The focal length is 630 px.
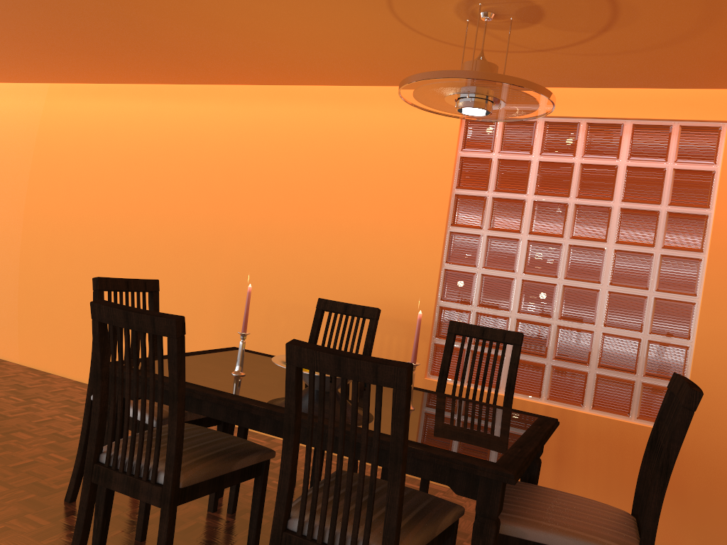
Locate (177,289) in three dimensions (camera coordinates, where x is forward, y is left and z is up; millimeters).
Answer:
(3585, 1061, -95)

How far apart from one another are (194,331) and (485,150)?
1862mm

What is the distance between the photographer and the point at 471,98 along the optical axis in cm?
172

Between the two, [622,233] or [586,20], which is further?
[622,233]

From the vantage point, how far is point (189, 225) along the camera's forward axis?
11.7 ft

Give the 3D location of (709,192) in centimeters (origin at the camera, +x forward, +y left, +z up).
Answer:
(250, -137, 32)

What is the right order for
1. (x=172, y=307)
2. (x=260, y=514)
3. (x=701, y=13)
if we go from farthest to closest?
1. (x=172, y=307)
2. (x=260, y=514)
3. (x=701, y=13)

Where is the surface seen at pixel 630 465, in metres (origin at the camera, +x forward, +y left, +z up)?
(2.57, -1.09, -0.79)

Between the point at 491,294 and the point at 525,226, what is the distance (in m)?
0.34

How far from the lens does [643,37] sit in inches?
69.7

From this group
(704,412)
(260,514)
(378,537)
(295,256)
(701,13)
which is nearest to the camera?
(378,537)

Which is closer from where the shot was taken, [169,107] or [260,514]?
[260,514]

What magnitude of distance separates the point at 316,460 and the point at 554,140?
6.40 feet

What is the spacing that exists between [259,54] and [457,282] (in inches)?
51.7

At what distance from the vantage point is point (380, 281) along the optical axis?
306cm

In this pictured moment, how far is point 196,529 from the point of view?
2.15 meters

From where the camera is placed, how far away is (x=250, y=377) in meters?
1.96

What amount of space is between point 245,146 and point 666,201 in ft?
6.89

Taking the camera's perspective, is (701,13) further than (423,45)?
No

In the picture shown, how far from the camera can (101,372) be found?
1.60 metres

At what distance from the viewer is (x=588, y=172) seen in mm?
2695

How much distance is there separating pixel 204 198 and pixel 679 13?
8.45ft

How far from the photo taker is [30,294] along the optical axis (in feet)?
13.4
